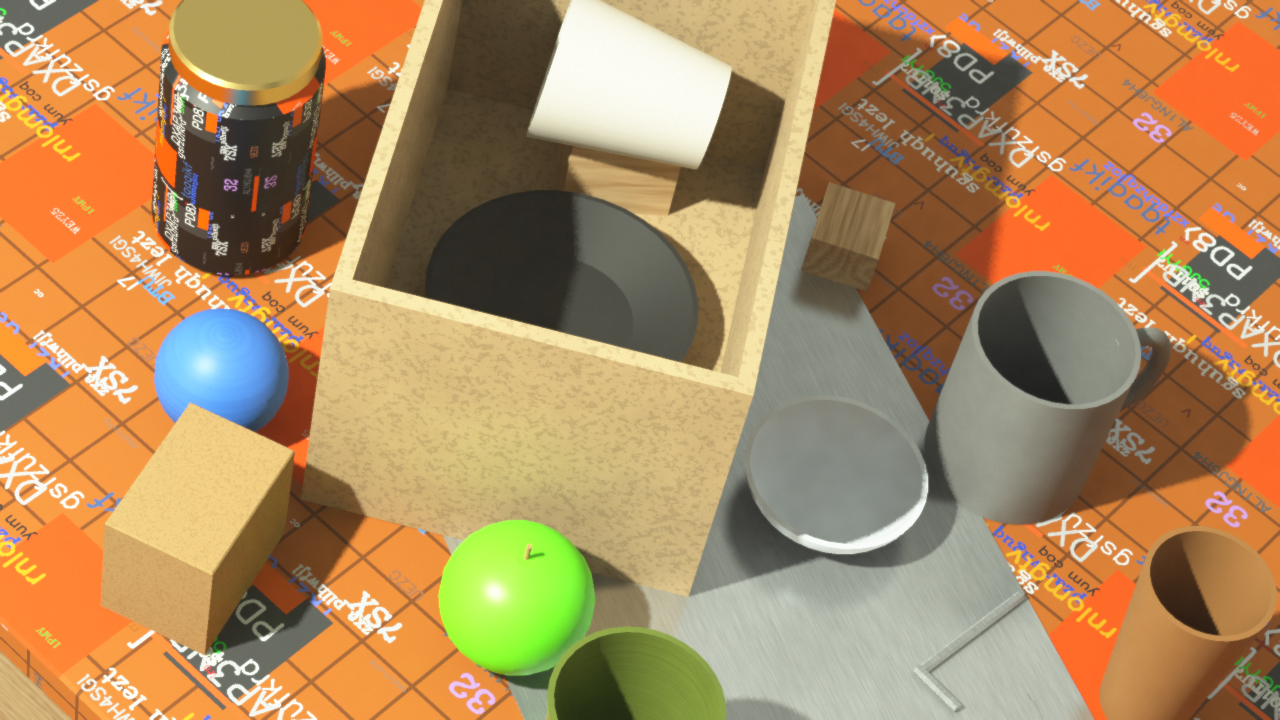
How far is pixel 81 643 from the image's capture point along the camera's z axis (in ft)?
4.866

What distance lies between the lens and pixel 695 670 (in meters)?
1.419

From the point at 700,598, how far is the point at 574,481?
0.342 feet

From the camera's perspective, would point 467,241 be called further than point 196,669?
Yes

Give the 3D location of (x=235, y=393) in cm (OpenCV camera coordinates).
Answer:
(-19.8, 1.6, 152.1)

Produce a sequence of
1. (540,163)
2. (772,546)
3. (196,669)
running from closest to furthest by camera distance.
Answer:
(196,669)
(772,546)
(540,163)

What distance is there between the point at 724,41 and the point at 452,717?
40.7 cm

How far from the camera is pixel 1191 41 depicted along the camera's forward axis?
1859 millimetres

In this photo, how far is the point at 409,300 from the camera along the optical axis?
56.05 inches

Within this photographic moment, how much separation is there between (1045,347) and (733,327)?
0.165m

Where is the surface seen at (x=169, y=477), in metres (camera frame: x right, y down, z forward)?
(-0.222, 0.055, 1.462)

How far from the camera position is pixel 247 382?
1522mm

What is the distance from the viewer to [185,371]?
4.989 feet

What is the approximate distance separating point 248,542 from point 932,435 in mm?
373

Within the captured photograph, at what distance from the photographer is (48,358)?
1581 millimetres

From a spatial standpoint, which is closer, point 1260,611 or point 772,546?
point 1260,611

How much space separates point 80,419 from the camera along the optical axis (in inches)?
61.47
